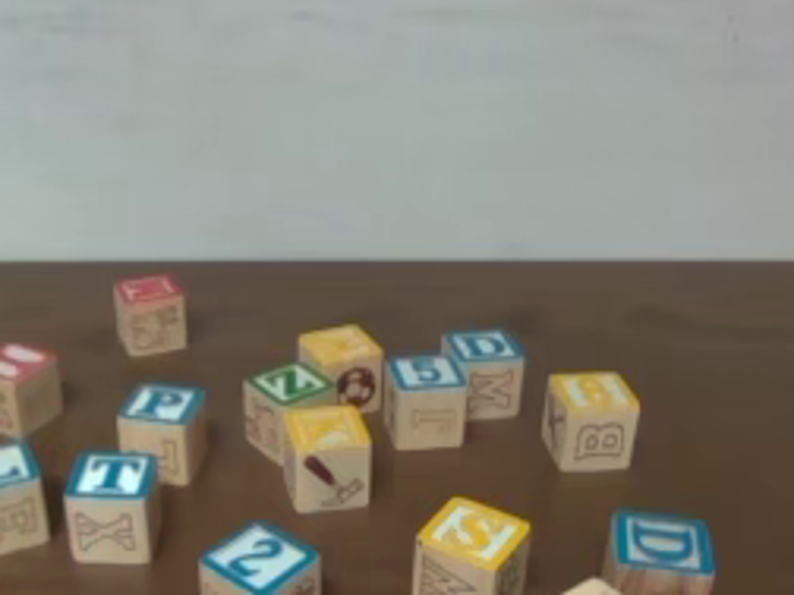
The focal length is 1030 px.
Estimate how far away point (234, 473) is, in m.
0.434
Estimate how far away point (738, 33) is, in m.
0.551
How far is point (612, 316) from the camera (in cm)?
55.8
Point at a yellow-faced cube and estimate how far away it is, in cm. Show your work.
Position in the image: (467, 590)
Opposite edges: (415, 543), (521, 585)
Apparent size = √((521 - 415)² + (585 - 543)²) = 114 px
True size ≈ 3.8 cm
Depth = focal length × true size / apparent size = 1030 × 3.8 / 114 = 34.3 cm
